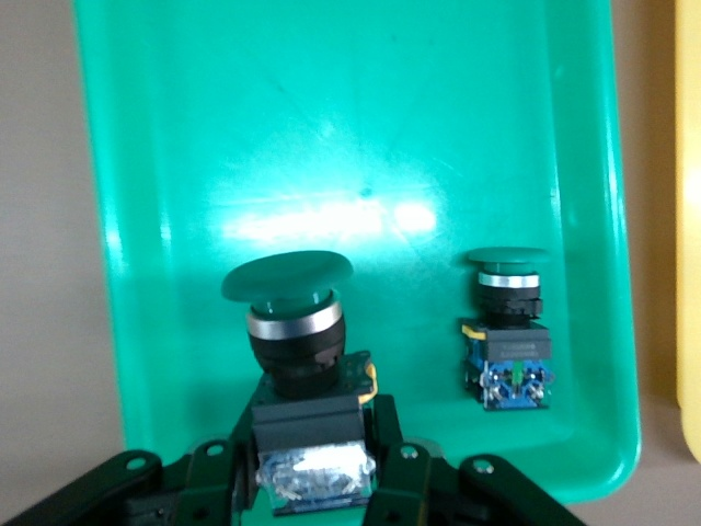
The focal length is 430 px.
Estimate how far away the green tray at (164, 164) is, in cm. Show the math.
Physical size ≈ 25.0 cm
Opposite edges: (105, 250), (627, 250)
Size in the image = 627 − 105 = 522 px
Distance = focal length × physical size / size in the image = 430 × 25.0 / 522 = 20.6 cm
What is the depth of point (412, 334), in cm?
22.9
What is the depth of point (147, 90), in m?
0.213
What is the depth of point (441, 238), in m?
0.229
